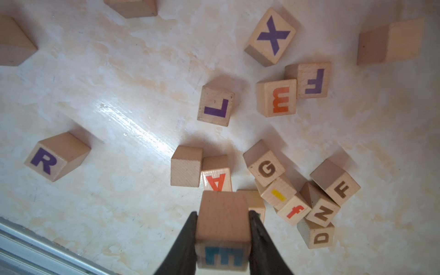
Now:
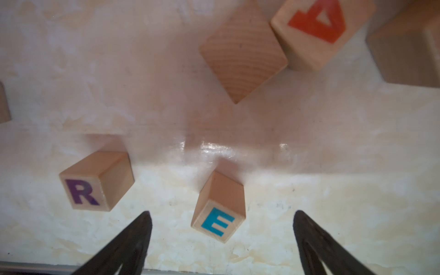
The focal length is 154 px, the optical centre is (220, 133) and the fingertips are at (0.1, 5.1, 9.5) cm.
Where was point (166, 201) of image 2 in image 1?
[91, 191]
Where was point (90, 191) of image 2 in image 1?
[51, 164]
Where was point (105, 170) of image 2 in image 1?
[74, 158]
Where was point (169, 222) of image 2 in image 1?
[79, 204]
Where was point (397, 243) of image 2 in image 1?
out of view
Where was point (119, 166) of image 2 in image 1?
[81, 156]
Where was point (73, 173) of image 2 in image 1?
[50, 148]
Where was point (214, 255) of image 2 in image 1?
[94, 243]
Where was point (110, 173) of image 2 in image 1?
[74, 160]
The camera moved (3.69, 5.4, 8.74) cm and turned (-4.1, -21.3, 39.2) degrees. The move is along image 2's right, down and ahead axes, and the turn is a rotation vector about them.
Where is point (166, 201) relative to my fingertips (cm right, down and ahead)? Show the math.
Same point in image 1: (91, 191)
Lens distortion: small, but non-square pixels can throw off triangulation
Depth ≈ 14.1 cm
Right of the camera ≈ -4.9 cm
Down from the camera ≈ 5.8 cm
From the fingertips = (right, down, depth) − fingertips = (-4.9, 5.8, 14.1) − (0.1, 5.1, 9.5) = (-5.0, 0.7, 4.6) cm
Would the fingertips close on that exact spot? no
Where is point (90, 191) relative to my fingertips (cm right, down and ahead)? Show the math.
Same point in image 1: (51, 164)
Lens distortion: small
Without the rotation = (51, 164) rotated by (4.1, 21.3, -39.2) degrees = (180, 207)
Shift in x = 180 − 90 = 90 px
Pixels from centre = 180 − 220 = -40 px
Depth = (focal length × move right − pixels from centre × move ahead) / shift = (154 × 3.69 − (-40) × 8.74) / 90 = (568.26 − (-349.6)) / 90 = 917.86 / 90 = 10.2 cm
Right of the camera ≈ -8.7 cm
Down from the camera ≈ 3.6 cm
From the fingertips = (right, down, depth) − fingertips = (-8.7, 3.6, 10.2) − (0.1, 5.1, 9.5) = (-8.8, -1.5, 0.7) cm
Would the fingertips close on that exact spot? no
